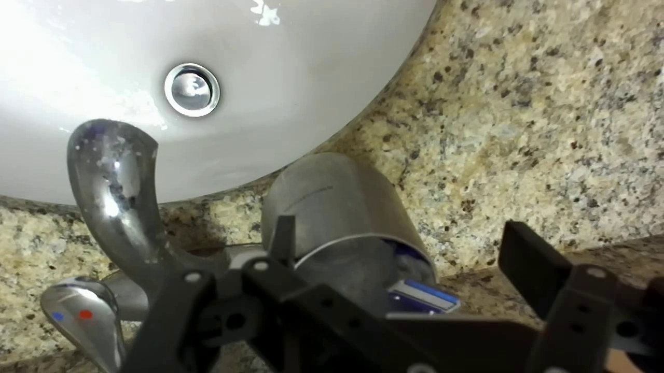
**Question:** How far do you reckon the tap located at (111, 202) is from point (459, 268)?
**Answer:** It's about 10.5 in.

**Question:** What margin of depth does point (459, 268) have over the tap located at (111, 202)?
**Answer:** Depth difference is 5.9 in.

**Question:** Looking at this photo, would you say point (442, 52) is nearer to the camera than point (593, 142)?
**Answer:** Yes

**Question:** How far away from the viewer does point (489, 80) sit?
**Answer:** 10.1 in.

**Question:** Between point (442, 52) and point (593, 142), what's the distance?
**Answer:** It comes to 5.7 in.

